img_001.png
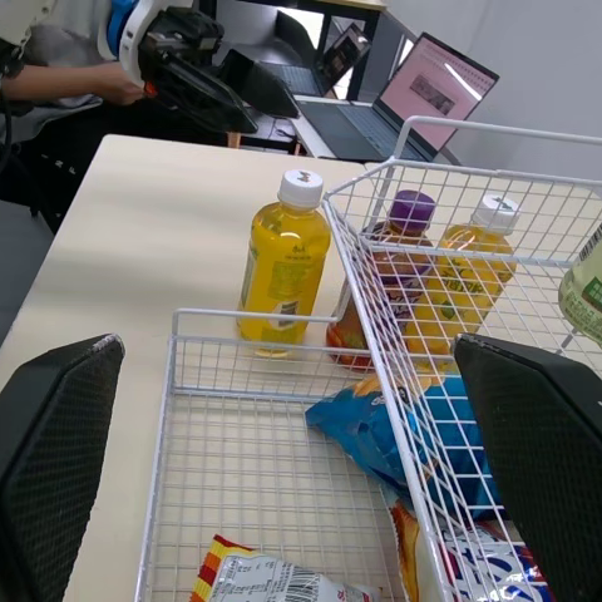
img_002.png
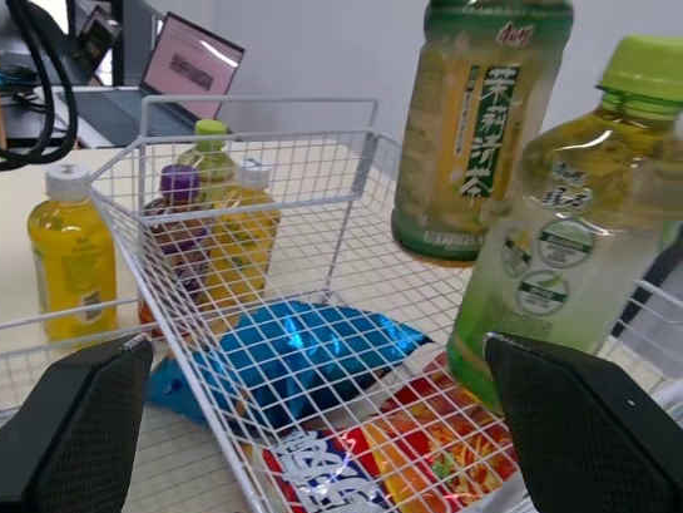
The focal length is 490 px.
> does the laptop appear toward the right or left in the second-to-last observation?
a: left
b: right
b
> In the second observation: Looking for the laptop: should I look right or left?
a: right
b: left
b
